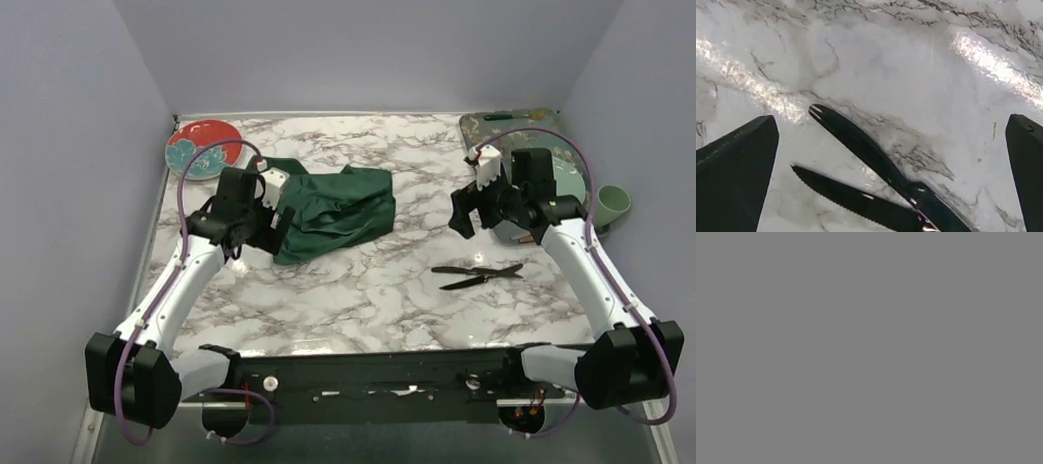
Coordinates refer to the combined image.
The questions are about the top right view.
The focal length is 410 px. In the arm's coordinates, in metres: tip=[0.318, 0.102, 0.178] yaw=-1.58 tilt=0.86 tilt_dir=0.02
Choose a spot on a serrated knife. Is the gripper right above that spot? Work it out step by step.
Serrated knife: pixel (897, 215)
Going straight down, the gripper lands at: (907, 95)
Error right in the picture ≈ -0.009 m
Error up in the picture ≈ -0.094 m
Picture right, in the arm's axes = (cos(yaw), sin(yaw)) = (cos(-1.58), sin(-1.58)) = (-0.009, -1.000)
Picture up, in the arm's axes = (-sin(yaw), cos(yaw)) = (1.000, -0.009)
Move = error right × picture right + error up × picture up = -0.009 × (-0.009, -1.000) + (-0.094) × (1.000, -0.009) = (-0.094, 0.010) m
Target = tip + move = (0.318, 0.102) + (-0.094, 0.010) = (0.224, 0.112) m
Distance to move = √((-0.094)² + 0.010²) = 0.095 m
Lined up (within 0.02 m)? 0.095 ≥ 0.02, so no
